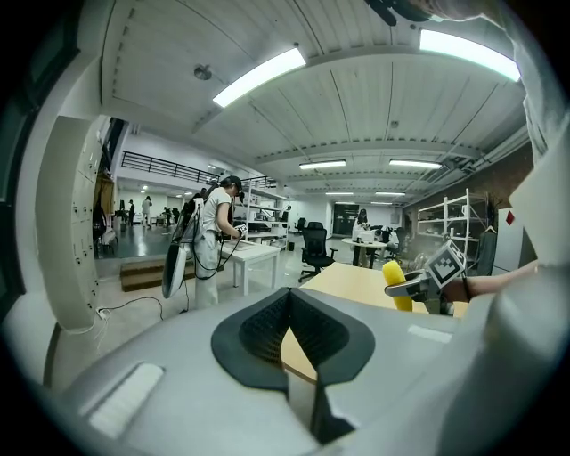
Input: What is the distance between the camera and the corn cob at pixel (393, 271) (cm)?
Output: 27.8 centimetres.
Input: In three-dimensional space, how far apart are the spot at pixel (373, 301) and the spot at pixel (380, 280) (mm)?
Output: Around 313 millimetres, point to point.
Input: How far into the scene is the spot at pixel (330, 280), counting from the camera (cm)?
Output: Looks like 77.9 centimetres.
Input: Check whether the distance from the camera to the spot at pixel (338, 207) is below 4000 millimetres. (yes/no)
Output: No
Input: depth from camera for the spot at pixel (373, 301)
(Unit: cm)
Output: Approximately 52.1 centimetres.
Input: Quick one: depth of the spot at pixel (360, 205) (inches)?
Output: Roughly 204.5 inches.
